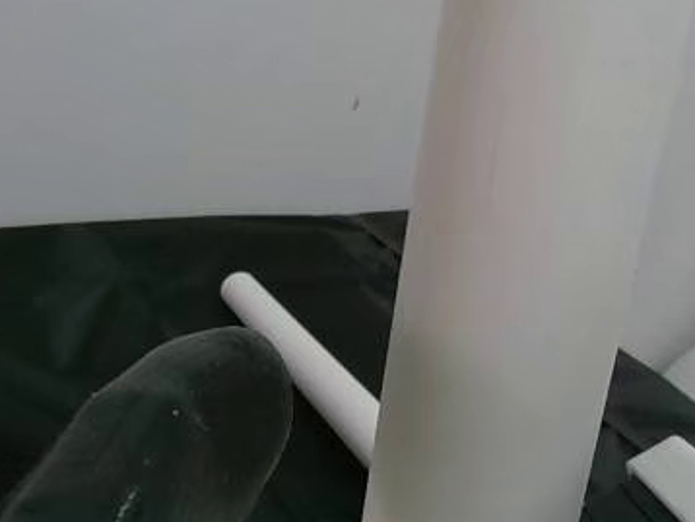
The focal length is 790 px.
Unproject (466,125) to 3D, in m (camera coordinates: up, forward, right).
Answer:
(0.016, 0.095, 0.015)

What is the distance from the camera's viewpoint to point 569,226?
0.093m

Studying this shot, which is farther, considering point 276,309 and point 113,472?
point 276,309

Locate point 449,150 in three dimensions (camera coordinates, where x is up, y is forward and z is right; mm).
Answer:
(14, 97, 13)

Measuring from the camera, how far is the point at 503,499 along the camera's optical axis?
0.097m

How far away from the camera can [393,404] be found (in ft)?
0.345

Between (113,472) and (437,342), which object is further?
(437,342)

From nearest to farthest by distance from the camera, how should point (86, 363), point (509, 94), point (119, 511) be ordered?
point (119, 511)
point (509, 94)
point (86, 363)

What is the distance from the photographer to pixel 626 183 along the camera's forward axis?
0.093 metres

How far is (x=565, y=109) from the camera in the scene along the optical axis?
89 millimetres

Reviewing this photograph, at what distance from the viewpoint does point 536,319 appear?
0.094 metres

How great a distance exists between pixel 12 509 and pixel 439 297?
0.053 meters

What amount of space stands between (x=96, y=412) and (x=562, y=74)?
0.061 metres

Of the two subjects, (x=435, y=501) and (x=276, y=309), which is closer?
(x=435, y=501)

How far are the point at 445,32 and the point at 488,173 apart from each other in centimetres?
2.0

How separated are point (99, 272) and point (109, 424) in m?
0.486

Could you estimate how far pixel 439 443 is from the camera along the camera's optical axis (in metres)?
0.099

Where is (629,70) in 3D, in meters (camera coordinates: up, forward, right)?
(0.022, 0.089, 0.033)

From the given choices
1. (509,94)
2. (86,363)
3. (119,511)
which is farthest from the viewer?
(86,363)

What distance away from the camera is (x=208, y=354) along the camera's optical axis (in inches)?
3.51

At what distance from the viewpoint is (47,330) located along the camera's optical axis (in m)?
0.473

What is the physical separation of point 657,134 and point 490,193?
2.2 centimetres
